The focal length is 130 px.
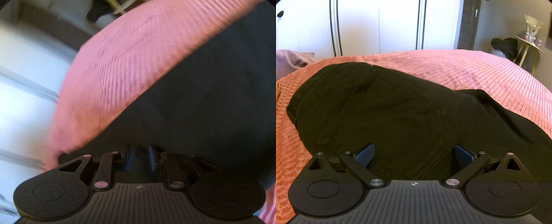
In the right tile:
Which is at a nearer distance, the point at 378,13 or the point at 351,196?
the point at 351,196

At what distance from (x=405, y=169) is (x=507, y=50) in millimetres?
2055

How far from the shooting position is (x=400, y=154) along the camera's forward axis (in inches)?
6.25

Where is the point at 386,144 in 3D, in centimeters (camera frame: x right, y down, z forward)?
(-3.6, 4.0, 16.4)

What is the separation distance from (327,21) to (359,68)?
1.08m

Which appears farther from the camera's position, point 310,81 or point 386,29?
point 386,29

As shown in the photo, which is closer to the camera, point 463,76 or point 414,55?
point 463,76

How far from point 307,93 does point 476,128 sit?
29.1 cm

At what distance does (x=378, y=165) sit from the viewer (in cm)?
15.2

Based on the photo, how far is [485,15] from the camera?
1.64 meters

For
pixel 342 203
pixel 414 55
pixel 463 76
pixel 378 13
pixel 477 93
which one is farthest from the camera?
pixel 378 13

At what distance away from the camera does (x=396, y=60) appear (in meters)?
0.44

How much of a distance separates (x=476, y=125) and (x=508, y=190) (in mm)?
156

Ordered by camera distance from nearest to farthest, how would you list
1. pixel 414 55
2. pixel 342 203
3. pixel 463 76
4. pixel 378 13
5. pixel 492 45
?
pixel 342 203 → pixel 463 76 → pixel 414 55 → pixel 378 13 → pixel 492 45

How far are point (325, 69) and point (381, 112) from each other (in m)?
0.16

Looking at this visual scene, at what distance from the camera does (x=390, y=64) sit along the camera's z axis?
41.0 cm

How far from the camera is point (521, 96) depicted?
326 millimetres

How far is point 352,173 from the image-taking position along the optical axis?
6.9cm

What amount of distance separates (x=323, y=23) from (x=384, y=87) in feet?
3.81

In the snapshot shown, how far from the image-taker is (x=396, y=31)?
40.52 inches

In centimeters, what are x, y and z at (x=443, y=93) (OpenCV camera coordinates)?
(4.7, -3.4, 21.1)

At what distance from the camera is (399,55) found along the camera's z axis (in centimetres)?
46.7

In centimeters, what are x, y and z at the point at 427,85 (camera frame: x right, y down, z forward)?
(2.1, -4.8, 21.3)
